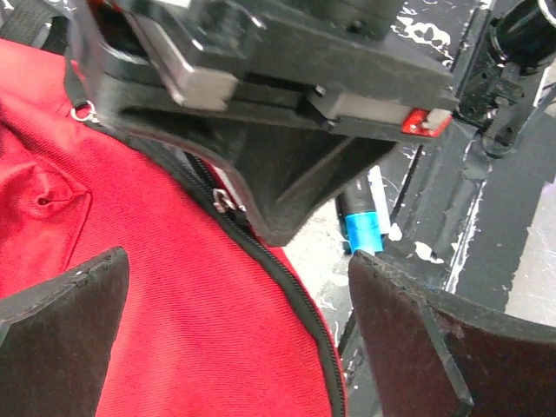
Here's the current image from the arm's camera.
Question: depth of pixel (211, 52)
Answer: 6.4 cm

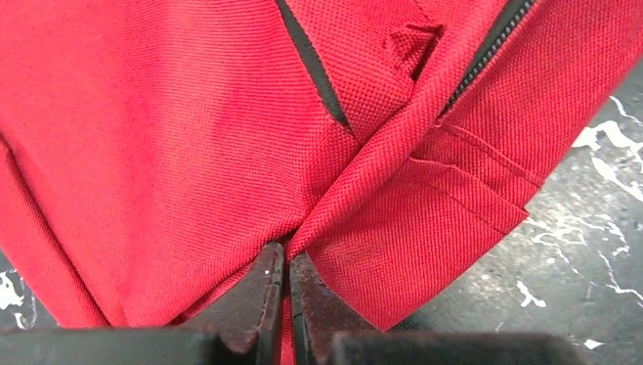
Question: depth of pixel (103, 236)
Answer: 17.8 cm

